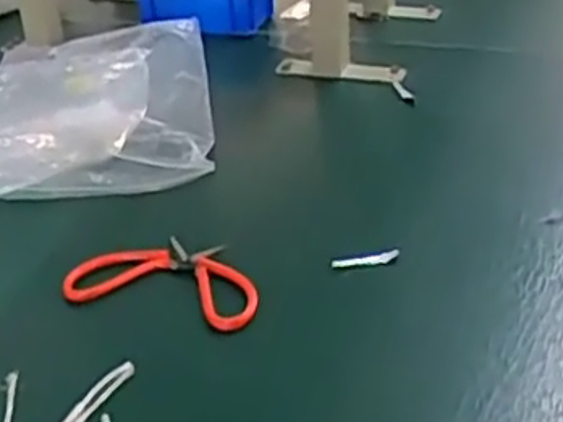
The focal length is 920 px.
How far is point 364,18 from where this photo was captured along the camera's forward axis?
3.299 feet

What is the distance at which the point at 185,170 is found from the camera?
2.396 feet

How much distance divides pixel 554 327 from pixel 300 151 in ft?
1.251

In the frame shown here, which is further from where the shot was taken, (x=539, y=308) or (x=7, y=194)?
(x=7, y=194)

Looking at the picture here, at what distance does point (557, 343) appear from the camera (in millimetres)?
548

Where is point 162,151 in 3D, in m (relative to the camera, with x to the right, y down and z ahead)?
(-0.095, -0.048, 0.740)

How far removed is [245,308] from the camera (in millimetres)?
593

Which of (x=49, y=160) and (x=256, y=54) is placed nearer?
(x=49, y=160)

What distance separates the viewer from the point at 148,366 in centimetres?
56.3

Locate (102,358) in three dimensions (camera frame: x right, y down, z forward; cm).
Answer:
(-11.1, 9.1, 57.5)

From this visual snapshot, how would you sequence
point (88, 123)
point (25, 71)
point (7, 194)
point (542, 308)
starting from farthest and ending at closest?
point (25, 71), point (88, 123), point (7, 194), point (542, 308)

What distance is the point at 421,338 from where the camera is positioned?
0.582 metres

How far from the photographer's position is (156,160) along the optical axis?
731 millimetres

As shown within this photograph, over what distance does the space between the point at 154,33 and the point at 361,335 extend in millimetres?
452

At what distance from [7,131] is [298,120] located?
265mm

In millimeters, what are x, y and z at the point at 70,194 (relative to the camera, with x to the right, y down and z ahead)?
(-163, -13, 716)

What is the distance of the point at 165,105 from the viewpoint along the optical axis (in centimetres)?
81.6

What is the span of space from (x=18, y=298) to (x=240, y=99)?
1.079 feet

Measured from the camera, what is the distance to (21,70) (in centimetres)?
89.3

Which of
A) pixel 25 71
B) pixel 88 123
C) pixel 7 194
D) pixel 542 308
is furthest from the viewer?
pixel 25 71

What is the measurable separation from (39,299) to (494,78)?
1.565ft

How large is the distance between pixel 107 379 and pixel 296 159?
389 mm

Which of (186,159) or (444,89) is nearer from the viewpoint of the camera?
(186,159)
